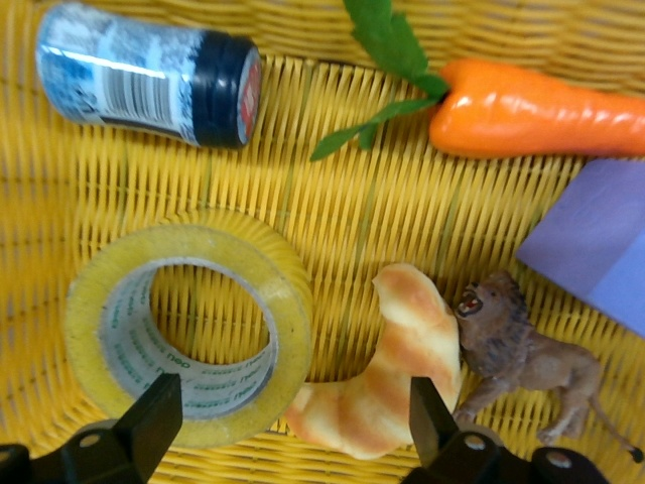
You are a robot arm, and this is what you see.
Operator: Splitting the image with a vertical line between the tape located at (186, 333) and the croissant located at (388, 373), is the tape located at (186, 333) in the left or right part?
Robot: left
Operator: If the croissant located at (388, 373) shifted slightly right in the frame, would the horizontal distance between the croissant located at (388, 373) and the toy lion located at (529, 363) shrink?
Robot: yes
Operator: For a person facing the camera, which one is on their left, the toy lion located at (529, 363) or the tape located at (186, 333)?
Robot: the toy lion
